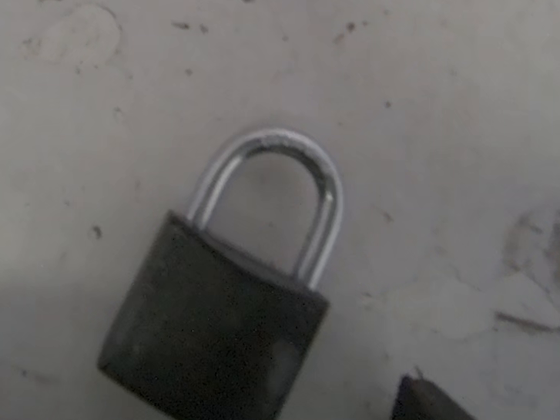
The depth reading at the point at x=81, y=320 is 10 centimetres.
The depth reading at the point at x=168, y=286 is 9 centimetres.
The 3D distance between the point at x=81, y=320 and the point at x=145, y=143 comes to 3 centimetres.
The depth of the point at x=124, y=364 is 9 centimetres.
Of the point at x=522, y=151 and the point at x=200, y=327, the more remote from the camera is the point at x=522, y=151.
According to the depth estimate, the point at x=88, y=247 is 10 centimetres from the camera.
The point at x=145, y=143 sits 10 centimetres from the camera.
